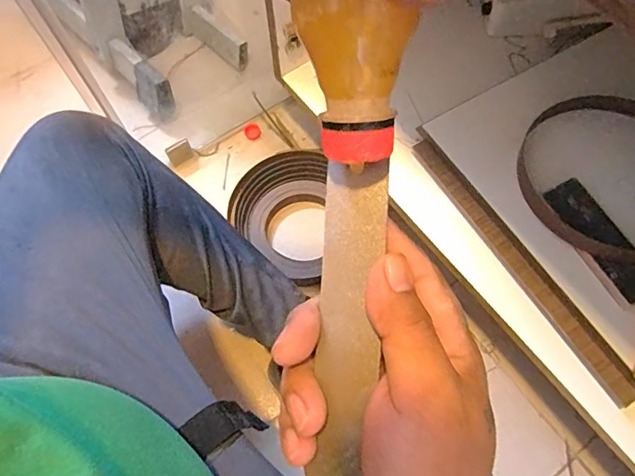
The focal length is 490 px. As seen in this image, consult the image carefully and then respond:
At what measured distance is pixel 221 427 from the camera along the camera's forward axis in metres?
0.406

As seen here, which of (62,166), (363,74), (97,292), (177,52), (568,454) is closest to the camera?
(363,74)

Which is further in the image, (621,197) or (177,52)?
(177,52)

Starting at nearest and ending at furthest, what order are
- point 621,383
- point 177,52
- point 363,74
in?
point 363,74 → point 621,383 → point 177,52

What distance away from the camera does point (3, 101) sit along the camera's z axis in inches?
41.36

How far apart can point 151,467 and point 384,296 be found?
215 millimetres

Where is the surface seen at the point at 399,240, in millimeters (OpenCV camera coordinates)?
(36, 1, 216)

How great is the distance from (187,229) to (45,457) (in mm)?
354

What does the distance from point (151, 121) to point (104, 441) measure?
81.4 cm

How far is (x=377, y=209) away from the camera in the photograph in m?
0.217

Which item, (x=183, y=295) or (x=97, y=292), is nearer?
(x=97, y=292)

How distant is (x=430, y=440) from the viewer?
0.175 m

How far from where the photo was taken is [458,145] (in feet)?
2.349

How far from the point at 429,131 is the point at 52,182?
498 millimetres

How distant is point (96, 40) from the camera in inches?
38.01

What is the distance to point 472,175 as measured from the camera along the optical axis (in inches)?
27.68

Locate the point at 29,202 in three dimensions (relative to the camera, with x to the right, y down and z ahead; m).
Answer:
(-0.289, -0.035, 0.496)

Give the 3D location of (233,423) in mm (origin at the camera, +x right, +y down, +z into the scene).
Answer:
(-72, 158, 419)

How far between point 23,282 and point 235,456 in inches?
10.04

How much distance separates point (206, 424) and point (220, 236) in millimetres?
275

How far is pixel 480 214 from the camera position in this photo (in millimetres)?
682

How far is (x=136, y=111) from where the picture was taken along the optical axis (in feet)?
3.317

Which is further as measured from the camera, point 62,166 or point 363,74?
point 62,166
